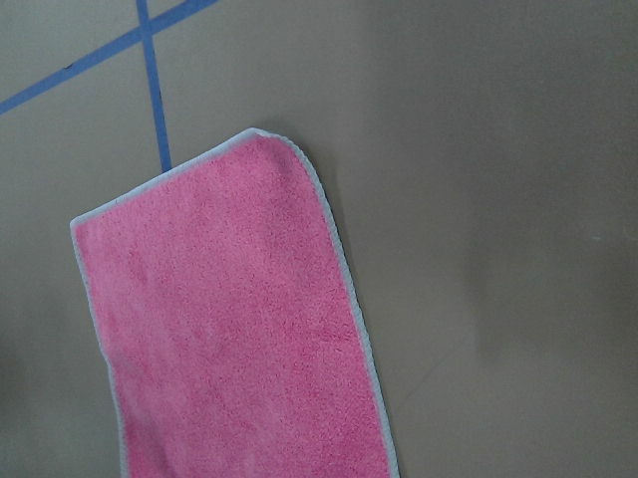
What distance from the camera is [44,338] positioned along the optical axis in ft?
1.402

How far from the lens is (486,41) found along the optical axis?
0.657 feet

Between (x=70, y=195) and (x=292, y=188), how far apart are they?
0.735 ft

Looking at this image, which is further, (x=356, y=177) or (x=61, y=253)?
(x=61, y=253)

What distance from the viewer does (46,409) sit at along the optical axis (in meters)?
0.441

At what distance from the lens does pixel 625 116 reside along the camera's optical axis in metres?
0.177

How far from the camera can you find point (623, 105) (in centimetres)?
17.7

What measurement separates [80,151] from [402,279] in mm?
280

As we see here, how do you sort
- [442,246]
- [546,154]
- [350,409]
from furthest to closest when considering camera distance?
[350,409]
[442,246]
[546,154]

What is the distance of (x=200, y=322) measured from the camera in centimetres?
31.0

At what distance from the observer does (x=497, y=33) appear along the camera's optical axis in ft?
0.649

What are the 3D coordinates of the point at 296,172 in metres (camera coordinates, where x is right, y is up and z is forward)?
(-0.013, 0.036, 0.256)

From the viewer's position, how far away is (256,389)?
0.952ft

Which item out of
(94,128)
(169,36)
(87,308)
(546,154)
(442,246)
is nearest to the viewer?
(546,154)

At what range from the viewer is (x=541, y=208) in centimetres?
19.7

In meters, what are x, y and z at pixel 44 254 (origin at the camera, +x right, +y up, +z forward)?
(-0.245, -0.015, 0.410)

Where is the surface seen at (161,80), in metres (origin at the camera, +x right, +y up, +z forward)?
(-0.105, 0.105, 0.307)

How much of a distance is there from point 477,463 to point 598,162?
151mm

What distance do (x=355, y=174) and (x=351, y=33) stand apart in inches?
2.80

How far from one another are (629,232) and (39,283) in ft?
1.476

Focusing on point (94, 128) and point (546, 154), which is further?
point (94, 128)

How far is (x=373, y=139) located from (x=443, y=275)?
0.250ft

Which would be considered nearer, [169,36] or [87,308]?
[169,36]
